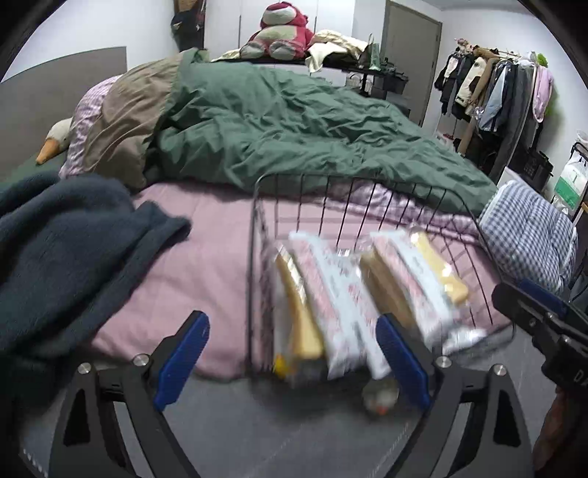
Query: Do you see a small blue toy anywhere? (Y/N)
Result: N
Query: Now find how far the packets @ (327, 294) is from the spot at pixel (183, 163). Give it in cm.
Result: 44.1 centimeters
